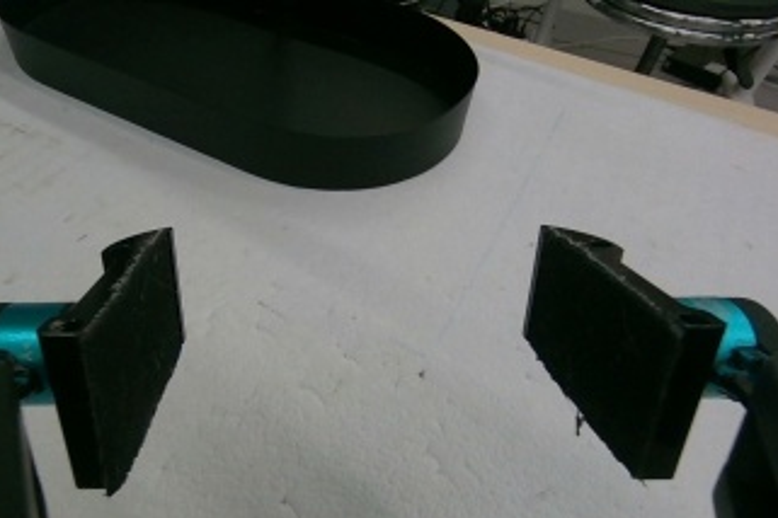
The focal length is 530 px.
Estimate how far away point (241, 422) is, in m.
0.170
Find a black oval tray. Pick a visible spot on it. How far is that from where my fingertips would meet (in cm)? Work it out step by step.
Where the fingertips would meet: at (353, 320), depth ≈ 11.2 cm
Black oval tray: at (313, 90), depth ≈ 31.0 cm
Ahead = object depth - fingertip depth = 31.0 - 11.2 = 19.8 cm
Right of the fingertips ≈ -0.8 cm
Down from the fingertips ≈ -12.4 cm
Distance = sqrt(ahead^2 + right^2 + down^2) = sqrt(19.8^2 + (-0.8)^2 + (-12.4)^2) = 23.4 cm
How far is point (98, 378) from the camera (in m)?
0.075
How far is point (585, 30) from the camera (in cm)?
188.0
